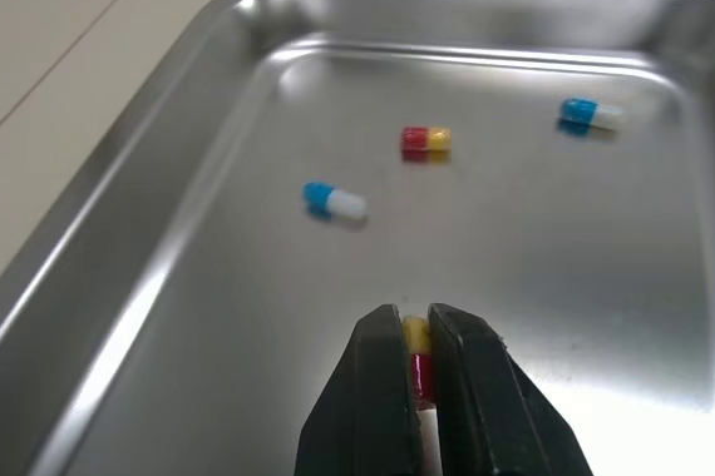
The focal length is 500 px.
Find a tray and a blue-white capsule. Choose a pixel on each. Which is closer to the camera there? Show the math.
Tray: pixel (158, 342), depth ≈ 14.1 cm
Blue-white capsule: pixel (578, 110), depth ≈ 17.0 cm
Depths: 14.1 < 17.0
Closer to the camera: tray
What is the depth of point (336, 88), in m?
0.20
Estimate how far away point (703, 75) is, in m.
0.17
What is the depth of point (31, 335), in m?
0.13
